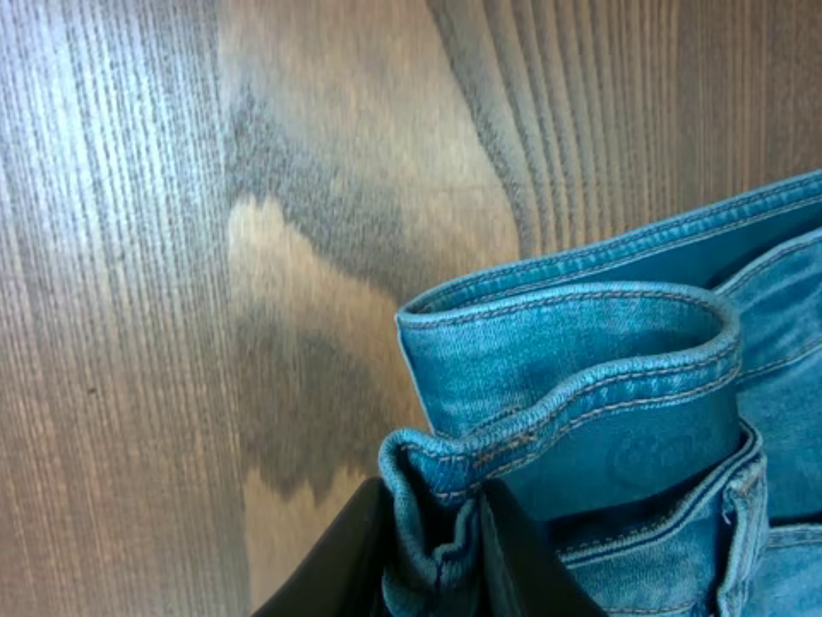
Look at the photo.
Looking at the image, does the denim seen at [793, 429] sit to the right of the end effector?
yes
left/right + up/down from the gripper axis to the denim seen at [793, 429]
right: 125 millimetres, down: 50 millimetres
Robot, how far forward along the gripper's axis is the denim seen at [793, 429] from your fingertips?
85 millimetres
